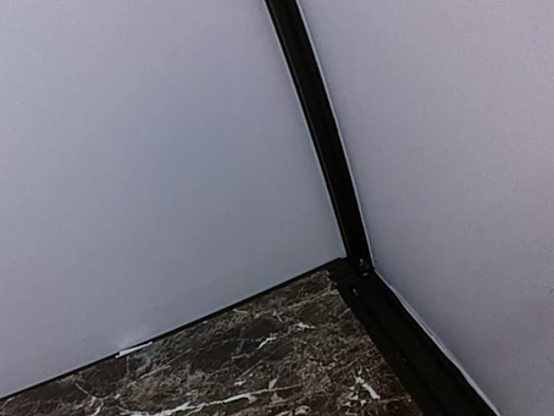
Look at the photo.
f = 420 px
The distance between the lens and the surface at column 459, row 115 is twenty-seven centimetres.
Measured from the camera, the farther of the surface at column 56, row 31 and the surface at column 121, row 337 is the surface at column 121, row 337.
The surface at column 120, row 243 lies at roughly fifty-five centimetres from the camera.
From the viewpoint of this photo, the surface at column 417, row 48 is twenty-eight centimetres away.
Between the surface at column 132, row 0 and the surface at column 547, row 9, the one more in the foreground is the surface at column 547, row 9.
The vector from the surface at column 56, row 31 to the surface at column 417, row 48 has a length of forty-one centimetres.
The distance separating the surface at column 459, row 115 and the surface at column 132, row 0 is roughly forty centimetres.
